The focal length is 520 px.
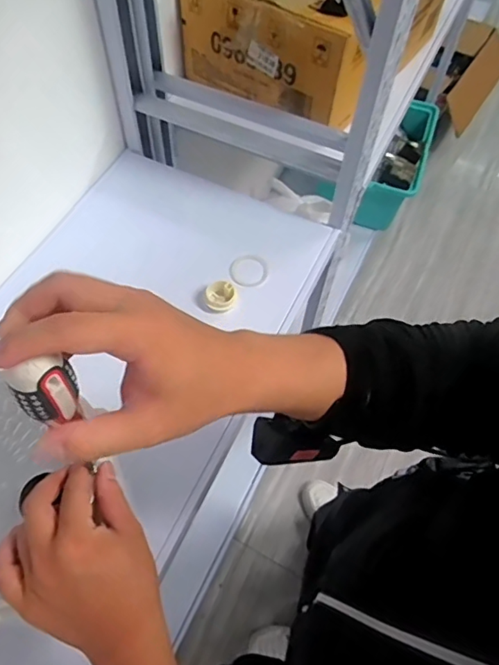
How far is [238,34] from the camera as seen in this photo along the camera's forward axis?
85.6cm

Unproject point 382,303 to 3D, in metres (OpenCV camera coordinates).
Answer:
(0.535, -0.122, 2.126)

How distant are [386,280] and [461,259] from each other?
1.080ft

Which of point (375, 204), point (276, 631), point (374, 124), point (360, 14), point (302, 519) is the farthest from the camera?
point (375, 204)

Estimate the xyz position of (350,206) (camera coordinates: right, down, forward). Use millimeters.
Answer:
(174, -219, 891)

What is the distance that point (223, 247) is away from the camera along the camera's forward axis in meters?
0.807

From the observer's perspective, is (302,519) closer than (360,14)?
No

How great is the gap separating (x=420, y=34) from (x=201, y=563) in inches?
55.03

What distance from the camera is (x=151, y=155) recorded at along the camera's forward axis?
37.23 inches

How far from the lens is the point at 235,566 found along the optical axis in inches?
58.26

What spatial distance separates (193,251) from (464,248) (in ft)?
5.669

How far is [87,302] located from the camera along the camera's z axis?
0.289 metres

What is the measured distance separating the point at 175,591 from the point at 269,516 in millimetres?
320

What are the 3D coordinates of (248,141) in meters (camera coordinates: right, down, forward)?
(-0.002, -0.307, 0.811)

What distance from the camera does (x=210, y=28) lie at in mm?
883

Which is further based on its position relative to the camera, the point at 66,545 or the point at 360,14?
the point at 360,14

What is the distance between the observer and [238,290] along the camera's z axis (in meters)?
0.754

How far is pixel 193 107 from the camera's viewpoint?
853 millimetres

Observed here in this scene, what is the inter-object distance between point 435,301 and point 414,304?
8.4cm

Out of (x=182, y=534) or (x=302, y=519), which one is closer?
(x=182, y=534)

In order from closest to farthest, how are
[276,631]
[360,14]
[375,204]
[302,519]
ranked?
[360,14]
[276,631]
[302,519]
[375,204]

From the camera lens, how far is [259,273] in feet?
2.572

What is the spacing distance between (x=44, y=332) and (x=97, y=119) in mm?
652
